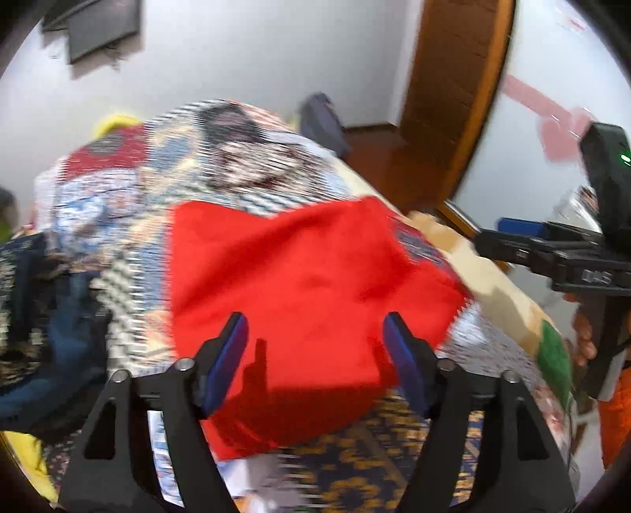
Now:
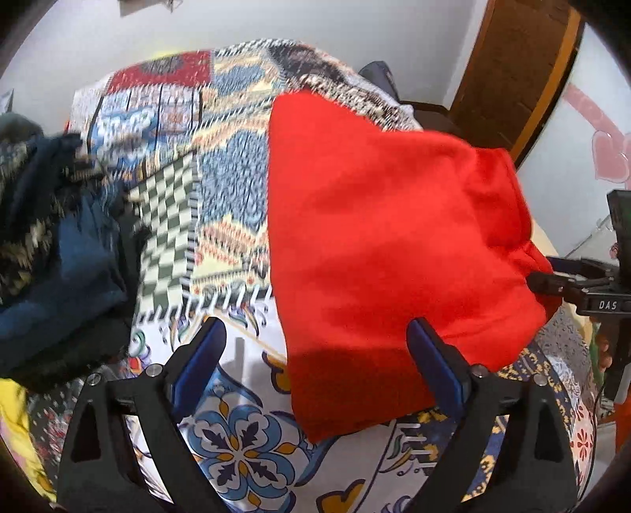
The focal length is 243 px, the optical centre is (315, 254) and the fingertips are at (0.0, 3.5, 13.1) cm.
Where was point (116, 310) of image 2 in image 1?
[96, 379]
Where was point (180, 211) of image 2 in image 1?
[128, 299]
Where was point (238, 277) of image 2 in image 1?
[172, 352]
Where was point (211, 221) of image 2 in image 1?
[150, 310]
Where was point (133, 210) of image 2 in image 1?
[96, 295]
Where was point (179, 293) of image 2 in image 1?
[134, 365]
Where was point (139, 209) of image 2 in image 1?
[100, 294]
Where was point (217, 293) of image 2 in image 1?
[161, 363]
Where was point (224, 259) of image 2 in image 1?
[161, 340]
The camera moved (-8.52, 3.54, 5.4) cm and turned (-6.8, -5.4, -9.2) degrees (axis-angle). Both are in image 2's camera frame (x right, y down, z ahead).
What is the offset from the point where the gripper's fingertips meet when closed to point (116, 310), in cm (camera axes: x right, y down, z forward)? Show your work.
Match in image 1: (96, 379)
Lens distortion: too large to triangulate
Depth by eye ≈ 14.1 cm
Right of the camera ≈ -16.0 cm
Down from the camera ≈ 4.5 cm
From the fingertips = (right, down, depth) − fingertips = (-16.0, 4.5, 14.1) − (0.0, 3.5, 13.1) = (-16.0, 1.0, 1.0) cm
Between the fingers? no
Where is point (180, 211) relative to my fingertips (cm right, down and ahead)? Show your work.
Match in image 1: (128, 299)
Lens distortion: too large to triangulate
Depth by eye ≈ 21.0 cm
Right of the camera ≈ -13.3 cm
Down from the camera ≈ -4.2 cm
From the fingertips = (right, down, depth) − fingertips = (-13.3, -4.2, 21.0) − (0.0, 3.5, 13.1) = (-13.3, -7.7, 7.9) cm
Between the fingers? no
